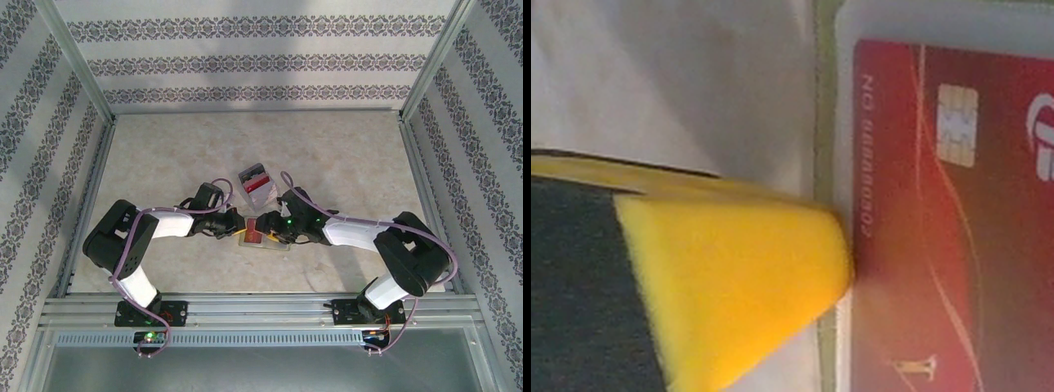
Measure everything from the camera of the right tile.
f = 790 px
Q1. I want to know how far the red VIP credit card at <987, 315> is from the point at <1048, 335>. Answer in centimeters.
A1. roughly 1.1 centimeters

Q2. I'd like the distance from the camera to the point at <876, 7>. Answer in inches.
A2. roughly 4.8 inches

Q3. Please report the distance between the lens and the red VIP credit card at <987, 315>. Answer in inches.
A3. roughly 4.3 inches

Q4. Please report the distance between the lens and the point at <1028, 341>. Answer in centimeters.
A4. roughly 10.3 centimeters

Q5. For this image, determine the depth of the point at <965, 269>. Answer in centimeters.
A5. roughly 11.1 centimeters

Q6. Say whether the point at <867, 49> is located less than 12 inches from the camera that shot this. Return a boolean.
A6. true

